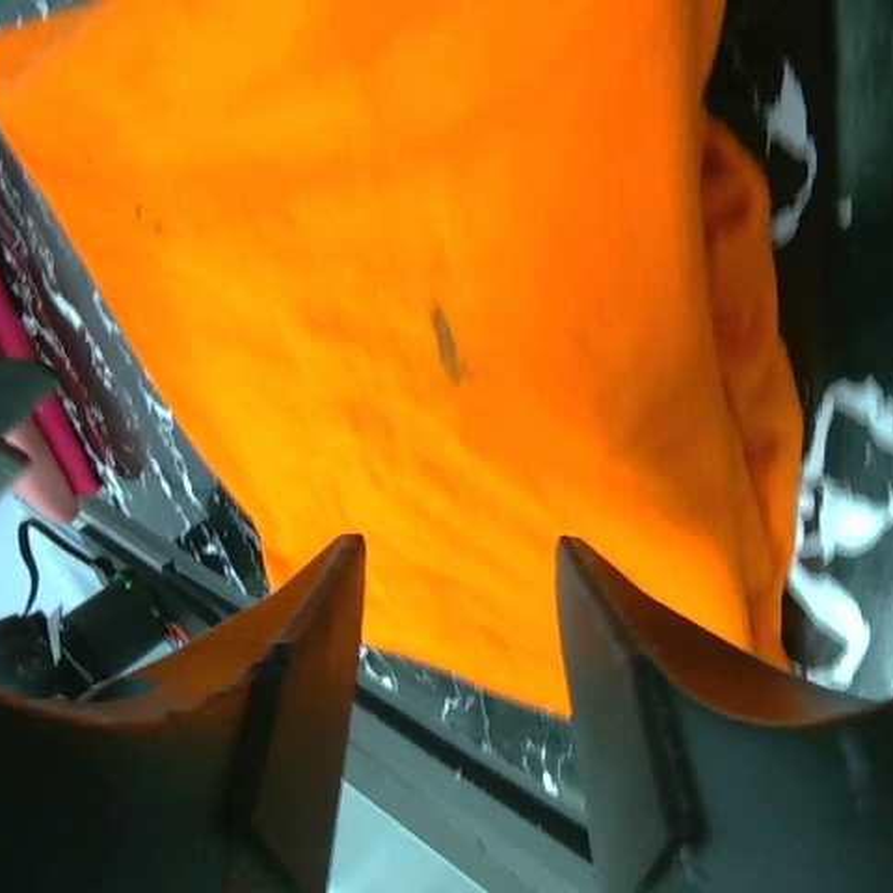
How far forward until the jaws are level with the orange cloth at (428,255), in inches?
2.2 in.
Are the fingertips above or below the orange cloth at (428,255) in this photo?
Below.
